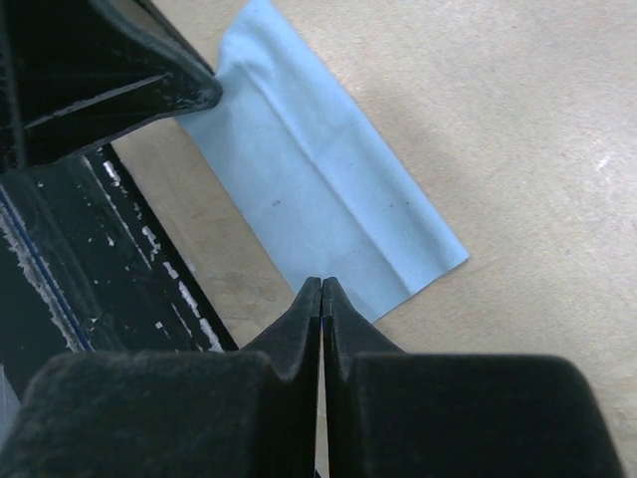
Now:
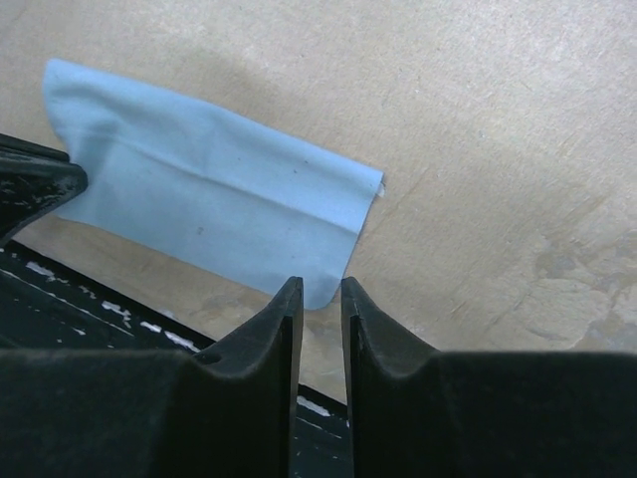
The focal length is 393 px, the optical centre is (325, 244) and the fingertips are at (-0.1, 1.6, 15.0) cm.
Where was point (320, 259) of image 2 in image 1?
[361, 295]
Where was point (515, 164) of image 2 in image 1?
[587, 299]
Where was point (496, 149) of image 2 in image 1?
[576, 275]
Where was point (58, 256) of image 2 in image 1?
[132, 168]
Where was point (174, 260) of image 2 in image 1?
[236, 216]
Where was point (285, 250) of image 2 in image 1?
[337, 267]
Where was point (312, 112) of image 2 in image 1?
[416, 154]
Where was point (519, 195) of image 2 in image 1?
[578, 332]
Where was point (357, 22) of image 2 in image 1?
[499, 97]
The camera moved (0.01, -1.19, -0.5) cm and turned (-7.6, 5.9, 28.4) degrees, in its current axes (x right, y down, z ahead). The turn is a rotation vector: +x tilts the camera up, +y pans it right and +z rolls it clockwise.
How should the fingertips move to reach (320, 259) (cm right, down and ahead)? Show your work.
Match in image 1: (361, 295)
Lens distortion: small
Without the rotation = (361, 295) rotated by (7.6, -5.9, -28.4) degrees = (329, 231)
Parallax in y = 231 - 259 = -28 px
Pixels from centre = 231 - 244 = -13 px
Depth = (focal length * move down - pixels from centre * move ahead) / parallax = (393 * (-1.19) - (-13) * (-0.5)) / (-28) = (-467.67 - 6.5) / (-28) = -474.17 / (-28) = 16.9 cm
Right of the camera = (x - centre x) * depth / focal length = (320 - 325) * 16.9 / 393 = -0.2 cm
Down from the camera = (y - centre y) * depth / focal length = (259 - 244) * 16.9 / 393 = 0.6 cm
Offset = (right, down, depth) - fingertips = (-0.2, 0.6, 16.9) - (-0.1, 1.6, 15.0) = (-0.1, -1.0, 1.9) cm
If I closed now, would that point be between the fingertips? no
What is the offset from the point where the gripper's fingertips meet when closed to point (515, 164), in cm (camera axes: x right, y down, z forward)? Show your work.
Match in image 1: (587, 299)
Lens distortion: small
Without the rotation = (587, 299) rotated by (7.6, -5.9, -28.4) degrees = (519, 132)
Parallax in y = 132 - 164 = -32 px
Pixels from centre = 132 - 244 = -112 px
Depth = (focal length * move down - pixels from centre * move ahead) / parallax = (393 * (-1.19) - (-112) * (-0.5)) / (-32) = (-467.67 - 56) / (-32) = -523.67 / (-32) = 16.4 cm
Right of the camera = (x - centre x) * depth / focal length = (515 - 325) * 16.4 / 393 = 7.9 cm
Down from the camera = (y - centre y) * depth / focal length = (164 - 244) * 16.4 / 393 = -3.3 cm
Offset = (right, down, depth) - fingertips = (7.9, -3.3, 16.4) - (-0.1, 1.6, 15.0) = (8.0, -4.9, 1.4) cm
If I closed now, would that point be between the fingertips? no
